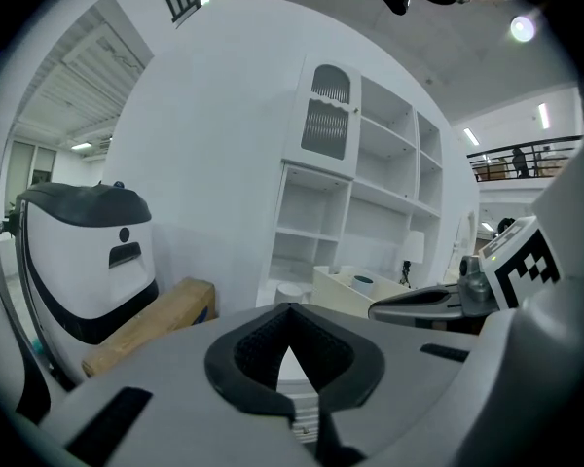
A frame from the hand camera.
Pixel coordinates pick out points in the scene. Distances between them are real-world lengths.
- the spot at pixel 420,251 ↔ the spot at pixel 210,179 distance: 1.237 m
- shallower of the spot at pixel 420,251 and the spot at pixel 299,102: the spot at pixel 299,102
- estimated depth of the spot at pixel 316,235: 0.564 m
